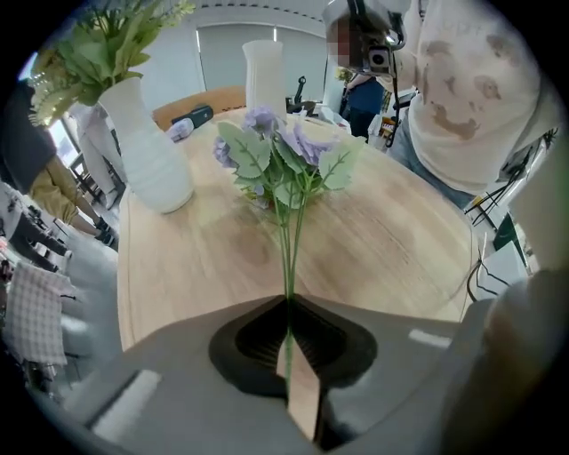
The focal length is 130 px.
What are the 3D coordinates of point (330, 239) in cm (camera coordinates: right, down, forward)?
(5.5, 1.3, 16.2)

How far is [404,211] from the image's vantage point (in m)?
0.194

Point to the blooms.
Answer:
(282, 157)

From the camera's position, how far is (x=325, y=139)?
362 mm

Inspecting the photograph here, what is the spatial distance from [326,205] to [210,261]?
0.175 meters

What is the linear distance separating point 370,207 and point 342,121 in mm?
3121

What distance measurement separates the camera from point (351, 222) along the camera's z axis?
0.584 feet

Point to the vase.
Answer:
(152, 152)

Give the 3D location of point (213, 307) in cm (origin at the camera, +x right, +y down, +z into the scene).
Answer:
(-7.3, 8.0, 11.6)

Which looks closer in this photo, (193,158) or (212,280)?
(212,280)

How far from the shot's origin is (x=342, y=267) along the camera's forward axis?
0.142m

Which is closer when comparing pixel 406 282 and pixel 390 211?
pixel 406 282

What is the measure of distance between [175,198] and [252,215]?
0.133 metres

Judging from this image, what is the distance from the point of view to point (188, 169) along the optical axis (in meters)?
0.186

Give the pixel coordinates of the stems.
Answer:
[290, 267]

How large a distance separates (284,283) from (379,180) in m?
0.278

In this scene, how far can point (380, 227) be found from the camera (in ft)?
0.570

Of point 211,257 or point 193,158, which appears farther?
point 193,158

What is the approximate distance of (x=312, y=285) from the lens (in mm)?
131

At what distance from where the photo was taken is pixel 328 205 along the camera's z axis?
0.195m
